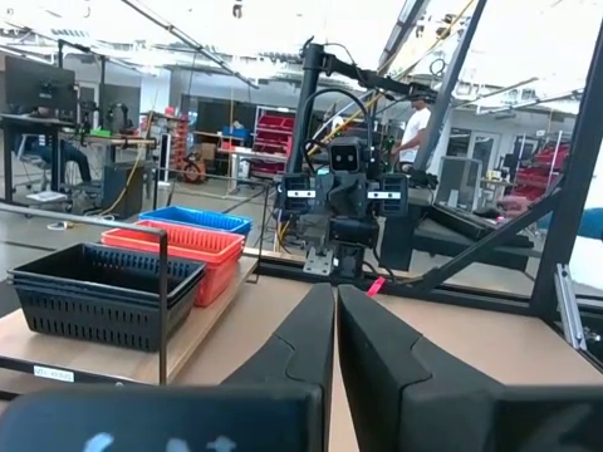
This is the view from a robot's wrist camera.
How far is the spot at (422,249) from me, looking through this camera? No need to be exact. ~44 inches.
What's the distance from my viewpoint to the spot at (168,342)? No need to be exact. ~16 inches.
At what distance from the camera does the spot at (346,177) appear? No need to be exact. ~23 inches.
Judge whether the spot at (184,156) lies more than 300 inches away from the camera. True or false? False.
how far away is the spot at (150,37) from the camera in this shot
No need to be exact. ~148 inches.
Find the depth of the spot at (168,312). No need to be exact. ~14 inches.
